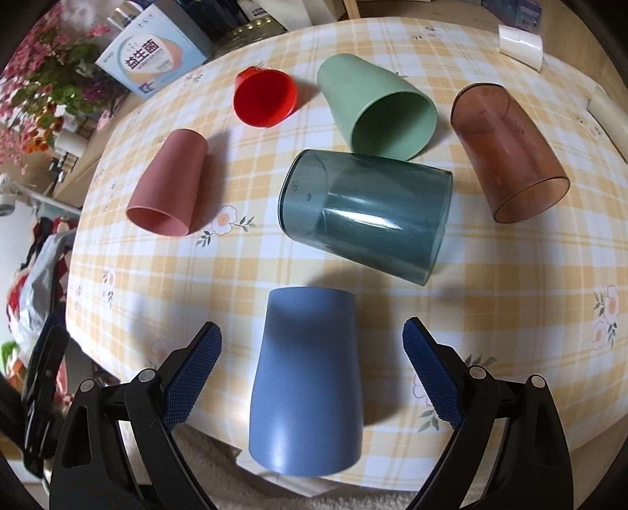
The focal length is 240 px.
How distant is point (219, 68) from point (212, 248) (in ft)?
1.15

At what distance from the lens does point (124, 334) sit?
24.8cm

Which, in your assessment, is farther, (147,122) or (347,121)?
(147,122)

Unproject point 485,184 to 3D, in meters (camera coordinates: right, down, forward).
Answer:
(0.121, -0.053, 0.130)

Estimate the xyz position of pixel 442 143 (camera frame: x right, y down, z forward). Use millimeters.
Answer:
(114, -101, 169)

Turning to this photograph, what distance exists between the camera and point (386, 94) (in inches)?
4.50

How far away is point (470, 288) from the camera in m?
0.14

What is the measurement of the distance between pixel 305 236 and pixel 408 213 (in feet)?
0.20

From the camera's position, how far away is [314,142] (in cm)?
20.7

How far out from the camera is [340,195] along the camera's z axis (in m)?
0.12

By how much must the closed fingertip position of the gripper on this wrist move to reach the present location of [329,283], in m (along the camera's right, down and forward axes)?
(0.013, -0.020, 0.048)

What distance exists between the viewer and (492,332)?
0.432 ft

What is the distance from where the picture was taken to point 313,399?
4.11 inches

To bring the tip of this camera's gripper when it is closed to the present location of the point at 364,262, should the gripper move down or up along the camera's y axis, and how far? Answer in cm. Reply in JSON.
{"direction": "up", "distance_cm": 3.6}

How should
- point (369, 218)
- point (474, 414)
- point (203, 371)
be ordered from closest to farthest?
point (474, 414) < point (203, 371) < point (369, 218)

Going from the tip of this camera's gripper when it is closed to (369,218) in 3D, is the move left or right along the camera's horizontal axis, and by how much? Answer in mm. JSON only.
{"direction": "right", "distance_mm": 28}

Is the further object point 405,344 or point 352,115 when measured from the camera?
point 352,115

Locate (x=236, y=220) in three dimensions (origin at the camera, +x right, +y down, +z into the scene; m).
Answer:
(-0.067, -0.037, 0.215)

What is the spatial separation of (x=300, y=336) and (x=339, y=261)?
0.07m

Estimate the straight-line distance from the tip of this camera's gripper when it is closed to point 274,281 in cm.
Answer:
7.1

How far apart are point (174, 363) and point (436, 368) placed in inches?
3.87

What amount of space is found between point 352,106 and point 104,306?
0.42 metres

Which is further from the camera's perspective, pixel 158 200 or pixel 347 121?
pixel 158 200

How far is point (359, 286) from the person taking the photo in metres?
0.17

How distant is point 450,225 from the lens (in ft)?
0.51

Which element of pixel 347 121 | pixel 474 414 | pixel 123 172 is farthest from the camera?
pixel 123 172

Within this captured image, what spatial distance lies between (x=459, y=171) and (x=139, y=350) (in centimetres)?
38.7
